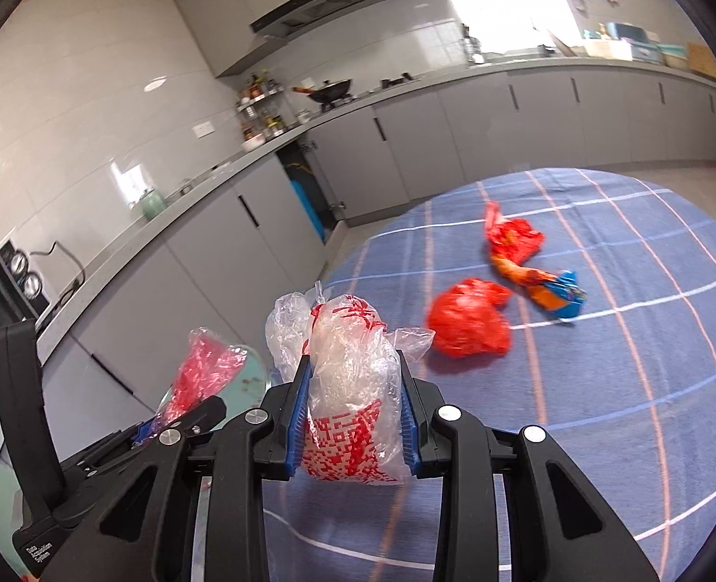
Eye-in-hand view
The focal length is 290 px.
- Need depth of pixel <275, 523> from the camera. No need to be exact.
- Approx. 6 inches
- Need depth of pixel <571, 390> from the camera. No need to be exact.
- Approx. 6 inches
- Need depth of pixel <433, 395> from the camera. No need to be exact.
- Approx. 3 inches
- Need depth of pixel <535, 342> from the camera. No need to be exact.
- Approx. 8 inches
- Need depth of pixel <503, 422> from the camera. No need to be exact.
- Approx. 7 inches
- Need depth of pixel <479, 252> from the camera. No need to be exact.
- Approx. 12 inches
